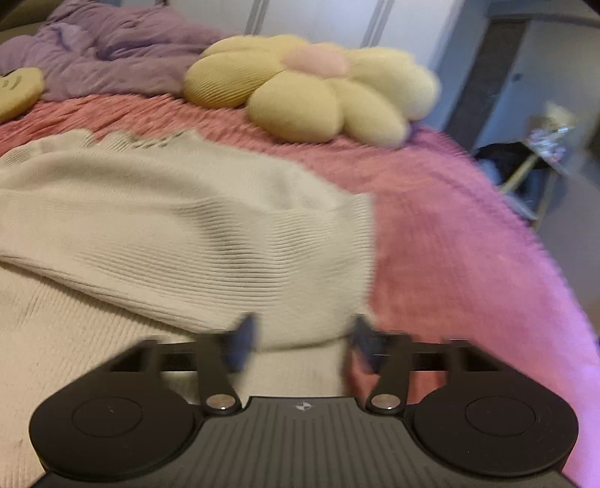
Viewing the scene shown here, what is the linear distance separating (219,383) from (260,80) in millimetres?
507

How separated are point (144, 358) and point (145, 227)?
12.7cm

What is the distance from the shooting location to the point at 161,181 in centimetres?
21.0

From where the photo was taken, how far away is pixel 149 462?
3.4 cm

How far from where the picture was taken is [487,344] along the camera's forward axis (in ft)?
0.598

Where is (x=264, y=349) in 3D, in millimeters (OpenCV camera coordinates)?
(-20, 51, 139)

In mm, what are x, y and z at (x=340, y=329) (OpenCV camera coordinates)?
(23, 45, 160)

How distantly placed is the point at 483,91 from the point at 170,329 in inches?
144.60

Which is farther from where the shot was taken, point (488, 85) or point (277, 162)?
point (488, 85)

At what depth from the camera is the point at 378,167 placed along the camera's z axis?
38.5 centimetres

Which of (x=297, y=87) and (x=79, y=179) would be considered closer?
(x=79, y=179)

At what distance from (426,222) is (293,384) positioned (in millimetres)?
236

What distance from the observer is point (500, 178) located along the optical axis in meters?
1.673

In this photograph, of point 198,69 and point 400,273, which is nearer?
point 400,273

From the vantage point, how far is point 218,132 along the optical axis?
34.3cm

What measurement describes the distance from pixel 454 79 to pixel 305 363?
4.026 m

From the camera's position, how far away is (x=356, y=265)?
192 millimetres

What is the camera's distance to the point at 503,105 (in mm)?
2022

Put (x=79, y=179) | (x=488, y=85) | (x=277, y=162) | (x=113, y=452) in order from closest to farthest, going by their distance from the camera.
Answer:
(x=113, y=452)
(x=79, y=179)
(x=277, y=162)
(x=488, y=85)

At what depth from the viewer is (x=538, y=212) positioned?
1457mm

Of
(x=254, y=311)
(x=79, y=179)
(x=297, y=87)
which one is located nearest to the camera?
(x=254, y=311)

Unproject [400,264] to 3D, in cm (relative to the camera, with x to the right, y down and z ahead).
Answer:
(8.4, 1.0, 22.8)

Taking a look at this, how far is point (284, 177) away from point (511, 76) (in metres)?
3.257
